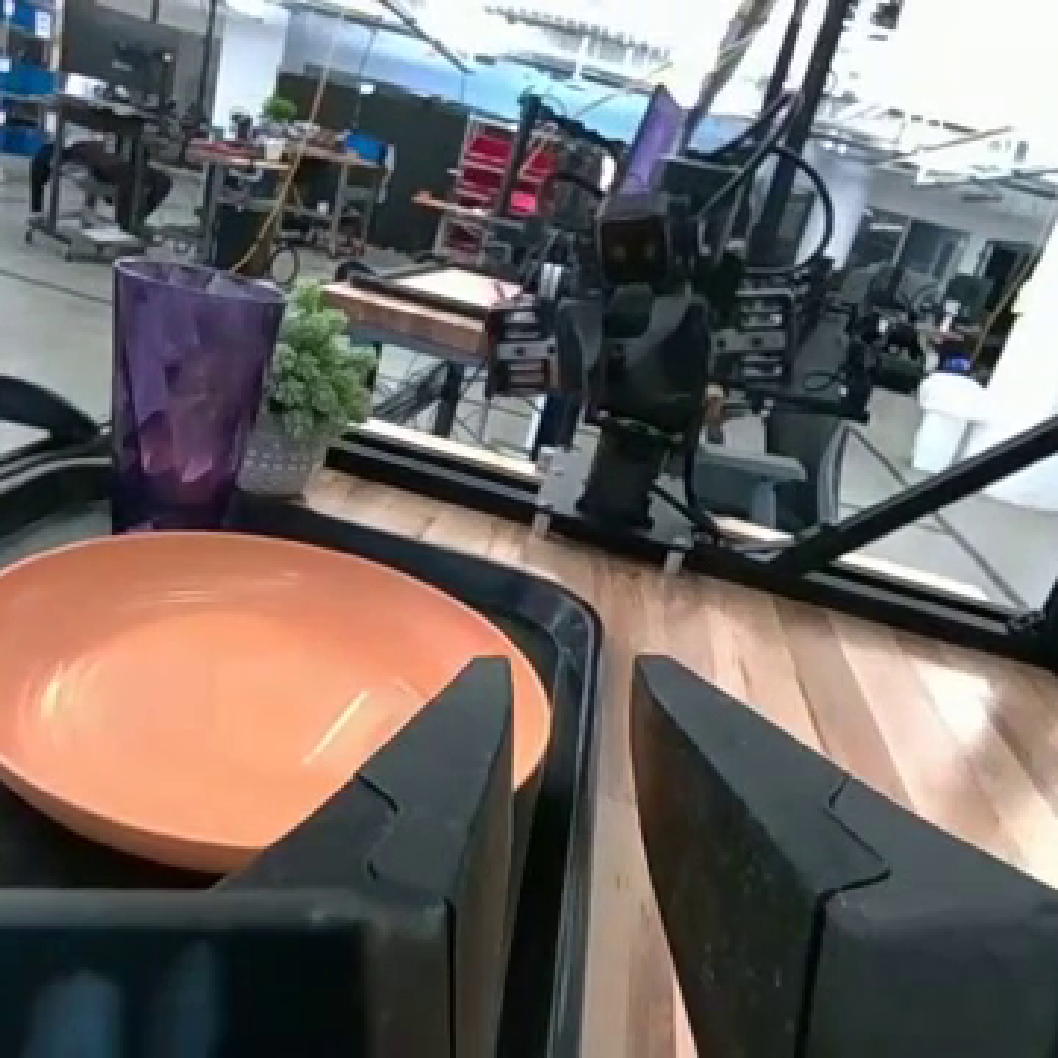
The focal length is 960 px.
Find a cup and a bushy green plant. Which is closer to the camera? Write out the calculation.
Cup: pixel (198, 318), depth ≈ 48.1 cm
Bushy green plant: pixel (315, 395), depth ≈ 63.3 cm
Compare the depths: 48.1 < 63.3
Answer: cup
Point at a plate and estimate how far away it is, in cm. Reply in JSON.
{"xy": [183, 671], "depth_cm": 43.7}
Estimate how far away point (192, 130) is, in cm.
508.6
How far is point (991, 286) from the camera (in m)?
4.470
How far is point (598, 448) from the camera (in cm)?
75.4
